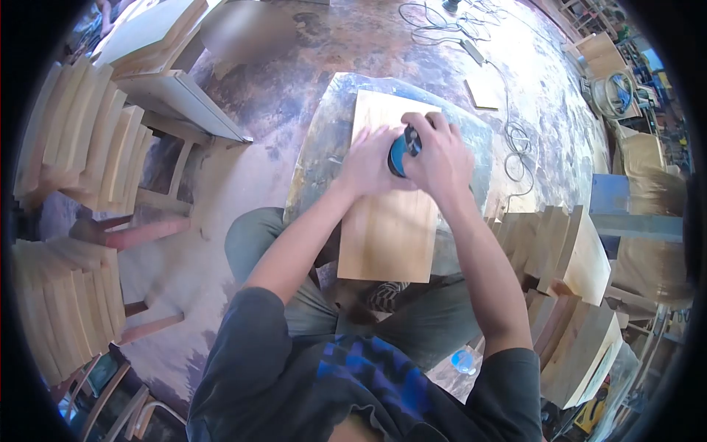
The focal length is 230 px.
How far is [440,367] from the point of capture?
0.96 meters

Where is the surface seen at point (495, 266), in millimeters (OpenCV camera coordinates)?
(189, 47, 261)

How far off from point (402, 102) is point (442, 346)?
57.4 centimetres

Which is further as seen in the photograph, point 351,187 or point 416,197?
point 416,197

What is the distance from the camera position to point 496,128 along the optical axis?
0.91 meters

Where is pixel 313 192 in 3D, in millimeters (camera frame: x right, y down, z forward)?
(-87, -81, 455)

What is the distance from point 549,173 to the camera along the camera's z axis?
100.4 centimetres

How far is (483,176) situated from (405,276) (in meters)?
0.33

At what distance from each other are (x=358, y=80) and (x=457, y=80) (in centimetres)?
77.2

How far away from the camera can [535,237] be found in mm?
466

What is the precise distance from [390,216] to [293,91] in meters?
0.73

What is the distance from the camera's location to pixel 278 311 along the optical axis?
0.29 meters

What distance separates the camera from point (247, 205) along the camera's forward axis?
78.9 centimetres

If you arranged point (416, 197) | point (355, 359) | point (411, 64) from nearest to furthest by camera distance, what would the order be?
point (355, 359), point (416, 197), point (411, 64)

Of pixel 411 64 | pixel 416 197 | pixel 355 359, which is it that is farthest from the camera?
pixel 411 64

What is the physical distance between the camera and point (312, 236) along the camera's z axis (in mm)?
342

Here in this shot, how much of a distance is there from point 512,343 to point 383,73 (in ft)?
3.46

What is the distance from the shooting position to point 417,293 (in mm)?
567

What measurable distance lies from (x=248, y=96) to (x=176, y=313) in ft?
3.40

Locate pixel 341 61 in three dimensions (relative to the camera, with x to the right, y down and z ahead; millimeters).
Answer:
(-63, -768, 808)

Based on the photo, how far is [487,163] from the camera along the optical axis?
0.50m

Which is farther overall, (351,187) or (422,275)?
(422,275)
